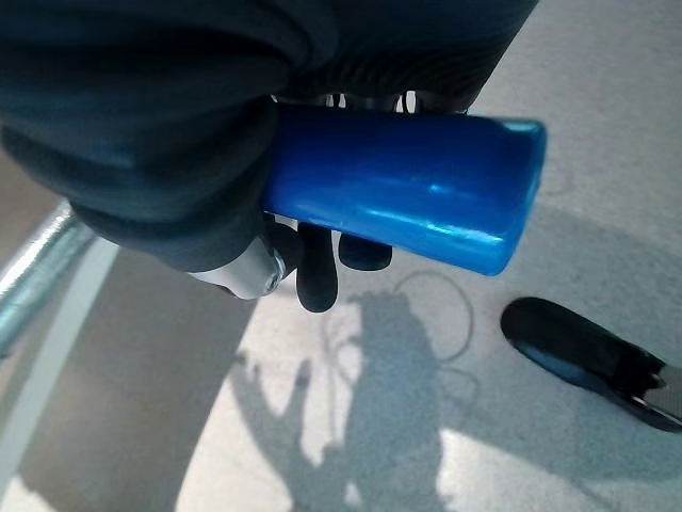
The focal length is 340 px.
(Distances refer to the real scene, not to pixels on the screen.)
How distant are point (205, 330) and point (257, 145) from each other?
1.876 ft

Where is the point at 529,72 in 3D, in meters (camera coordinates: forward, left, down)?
(0.573, -0.348, -0.339)

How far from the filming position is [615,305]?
45.6cm

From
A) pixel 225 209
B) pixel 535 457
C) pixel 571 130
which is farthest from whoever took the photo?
pixel 571 130

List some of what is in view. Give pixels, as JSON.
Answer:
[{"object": "floor", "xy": [449, 427]}]

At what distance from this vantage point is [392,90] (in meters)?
0.09

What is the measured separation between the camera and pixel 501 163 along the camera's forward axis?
77mm

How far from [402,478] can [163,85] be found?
53.2 centimetres

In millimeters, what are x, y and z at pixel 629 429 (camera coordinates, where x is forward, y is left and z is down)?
(419, -383, 198)

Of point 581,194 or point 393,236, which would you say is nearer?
point 393,236

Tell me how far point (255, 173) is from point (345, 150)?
2.4 centimetres

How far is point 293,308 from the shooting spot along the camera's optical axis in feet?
1.83

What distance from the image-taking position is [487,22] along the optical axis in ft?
0.21

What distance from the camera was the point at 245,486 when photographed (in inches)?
19.97

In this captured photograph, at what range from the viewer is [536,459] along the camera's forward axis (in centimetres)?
43.3

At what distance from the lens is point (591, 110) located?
0.53 m

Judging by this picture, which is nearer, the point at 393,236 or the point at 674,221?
the point at 393,236

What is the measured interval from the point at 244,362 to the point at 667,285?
2.020 ft
